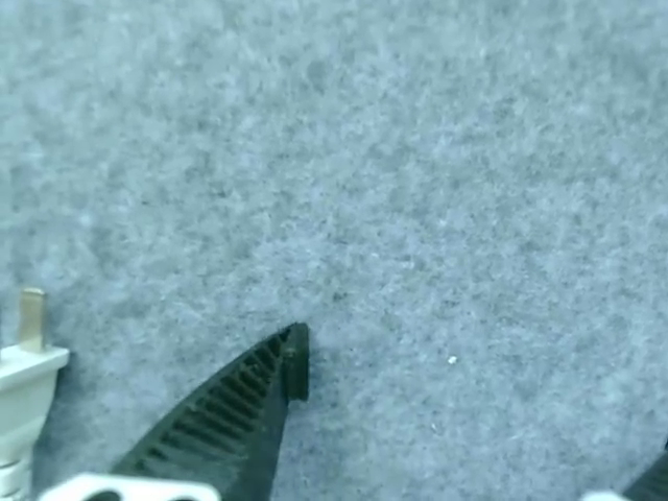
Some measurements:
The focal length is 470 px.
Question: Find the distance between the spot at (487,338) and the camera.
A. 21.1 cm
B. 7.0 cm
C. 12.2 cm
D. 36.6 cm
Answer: C

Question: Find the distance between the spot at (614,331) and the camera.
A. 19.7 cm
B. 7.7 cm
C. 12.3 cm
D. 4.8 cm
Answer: C

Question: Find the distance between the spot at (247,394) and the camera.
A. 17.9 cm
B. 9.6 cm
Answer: B

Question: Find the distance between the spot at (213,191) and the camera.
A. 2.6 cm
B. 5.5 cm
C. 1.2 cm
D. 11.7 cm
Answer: D

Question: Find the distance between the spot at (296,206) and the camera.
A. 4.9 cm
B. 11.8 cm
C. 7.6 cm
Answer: B

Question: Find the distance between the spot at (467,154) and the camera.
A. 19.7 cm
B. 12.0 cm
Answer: B

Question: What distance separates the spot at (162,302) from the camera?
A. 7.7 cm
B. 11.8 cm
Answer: B

